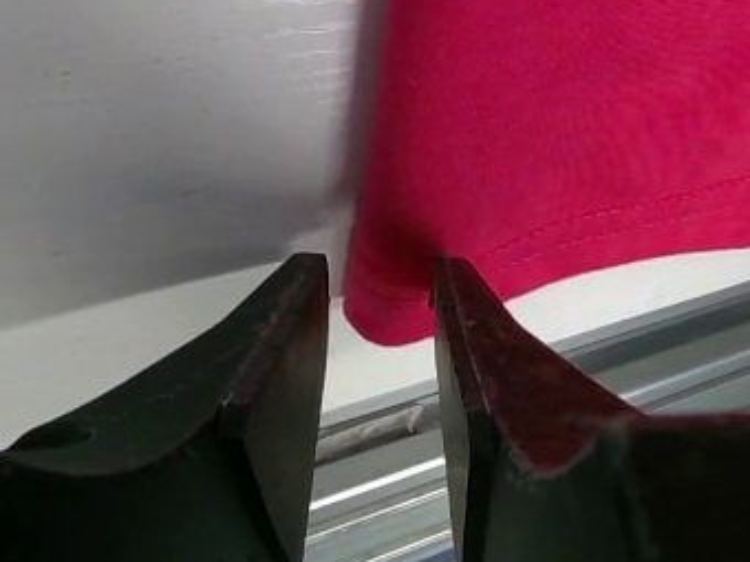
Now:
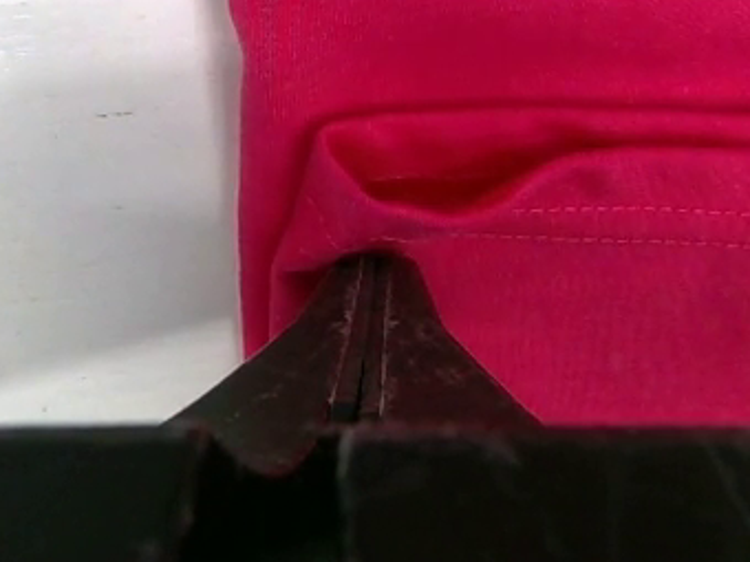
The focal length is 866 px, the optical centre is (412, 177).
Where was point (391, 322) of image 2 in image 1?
on the gripper
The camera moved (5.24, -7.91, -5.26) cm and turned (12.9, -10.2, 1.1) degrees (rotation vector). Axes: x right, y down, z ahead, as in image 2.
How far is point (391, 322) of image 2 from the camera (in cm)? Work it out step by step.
In image 1: it moves with the camera, so can't triangulate
Depth by eye ≈ 10.9 cm
